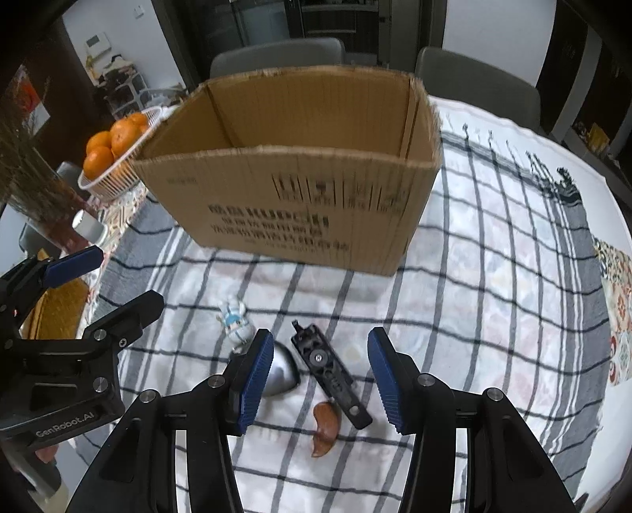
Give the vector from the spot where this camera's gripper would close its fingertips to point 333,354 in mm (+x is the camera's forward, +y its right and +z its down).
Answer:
(69, 11, 33)

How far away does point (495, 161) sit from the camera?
0.30 m

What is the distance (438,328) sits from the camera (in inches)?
8.55

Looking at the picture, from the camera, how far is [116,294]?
26.9cm

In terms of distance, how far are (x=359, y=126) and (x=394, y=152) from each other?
2.06 inches

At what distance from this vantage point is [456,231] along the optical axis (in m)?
0.26

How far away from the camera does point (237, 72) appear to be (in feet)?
1.46

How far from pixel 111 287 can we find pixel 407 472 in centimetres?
44.7

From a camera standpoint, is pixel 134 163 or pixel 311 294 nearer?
pixel 134 163

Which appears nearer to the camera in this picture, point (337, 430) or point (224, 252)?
point (337, 430)

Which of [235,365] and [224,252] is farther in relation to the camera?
[224,252]

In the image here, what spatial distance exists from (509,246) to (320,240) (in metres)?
0.25

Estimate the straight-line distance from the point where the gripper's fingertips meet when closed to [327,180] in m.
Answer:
0.09

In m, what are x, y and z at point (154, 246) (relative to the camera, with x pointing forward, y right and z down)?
(0.293, -0.238, -0.038)

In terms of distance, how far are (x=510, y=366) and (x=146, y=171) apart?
1.290 ft

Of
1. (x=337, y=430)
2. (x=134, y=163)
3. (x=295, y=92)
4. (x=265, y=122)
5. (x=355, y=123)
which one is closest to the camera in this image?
(x=134, y=163)

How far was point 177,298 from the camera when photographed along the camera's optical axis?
0.26m

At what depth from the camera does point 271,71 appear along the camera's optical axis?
0.603ft

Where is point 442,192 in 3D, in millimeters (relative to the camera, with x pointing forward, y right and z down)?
(282, 164, -105)

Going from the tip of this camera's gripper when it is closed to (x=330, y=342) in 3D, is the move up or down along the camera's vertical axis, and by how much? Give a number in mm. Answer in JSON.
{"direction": "down", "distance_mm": 30}

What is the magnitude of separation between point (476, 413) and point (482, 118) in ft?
1.88

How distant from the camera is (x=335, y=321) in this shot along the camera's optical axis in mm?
232

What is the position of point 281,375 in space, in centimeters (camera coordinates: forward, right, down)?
(19.3, -3.3, 8.8)

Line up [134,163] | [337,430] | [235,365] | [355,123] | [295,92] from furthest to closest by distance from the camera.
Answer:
[355,123] > [295,92] > [337,430] > [134,163] > [235,365]

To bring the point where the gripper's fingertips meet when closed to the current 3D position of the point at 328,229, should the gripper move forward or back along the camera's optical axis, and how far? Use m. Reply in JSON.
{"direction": "forward", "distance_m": 0.051}

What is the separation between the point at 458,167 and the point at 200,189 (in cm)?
34.5

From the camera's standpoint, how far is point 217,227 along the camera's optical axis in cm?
21.7
